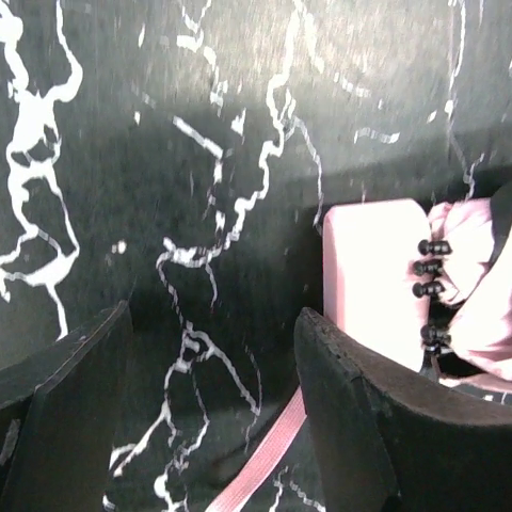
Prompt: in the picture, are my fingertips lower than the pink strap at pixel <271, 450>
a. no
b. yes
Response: a

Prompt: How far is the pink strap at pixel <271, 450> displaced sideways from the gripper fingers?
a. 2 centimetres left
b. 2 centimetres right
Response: b

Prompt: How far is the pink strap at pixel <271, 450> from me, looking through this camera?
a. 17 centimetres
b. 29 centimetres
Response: a

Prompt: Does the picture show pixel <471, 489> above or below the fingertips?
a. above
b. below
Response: b

